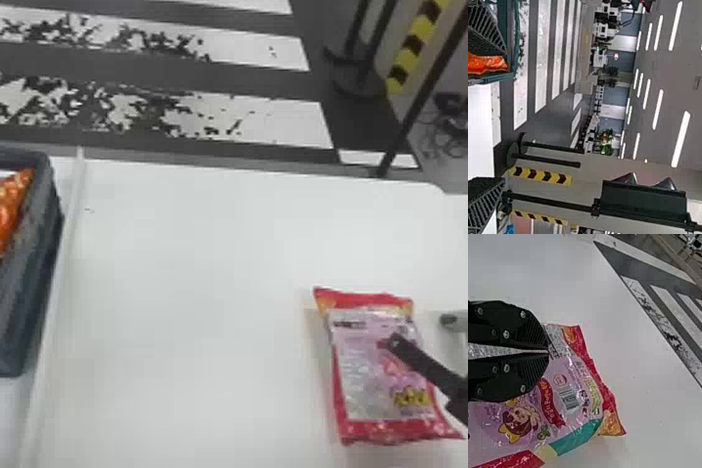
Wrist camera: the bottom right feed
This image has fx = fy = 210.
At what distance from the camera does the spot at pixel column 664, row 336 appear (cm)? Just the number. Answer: 238.6
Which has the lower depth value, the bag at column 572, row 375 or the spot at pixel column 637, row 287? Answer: bag at column 572, row 375
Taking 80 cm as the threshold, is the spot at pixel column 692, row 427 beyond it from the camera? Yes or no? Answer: No
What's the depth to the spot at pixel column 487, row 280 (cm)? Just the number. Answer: 36.2
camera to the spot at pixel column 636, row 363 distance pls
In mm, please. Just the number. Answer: 413
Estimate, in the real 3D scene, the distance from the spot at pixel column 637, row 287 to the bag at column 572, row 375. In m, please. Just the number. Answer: 2.972
